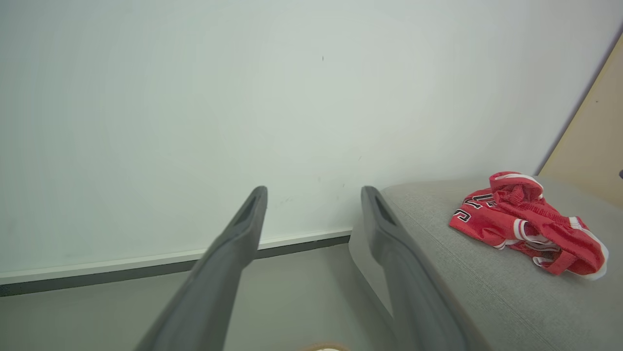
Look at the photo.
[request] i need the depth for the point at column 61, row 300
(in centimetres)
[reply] 53.1 cm.
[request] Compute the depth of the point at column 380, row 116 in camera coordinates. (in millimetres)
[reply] 666 mm.
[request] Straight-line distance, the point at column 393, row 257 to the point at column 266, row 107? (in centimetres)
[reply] 51.7 cm.
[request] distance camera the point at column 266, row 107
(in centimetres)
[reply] 53.5 cm.
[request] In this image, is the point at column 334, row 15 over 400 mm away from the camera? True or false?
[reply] True.
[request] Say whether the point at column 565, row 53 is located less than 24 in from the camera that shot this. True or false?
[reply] False.
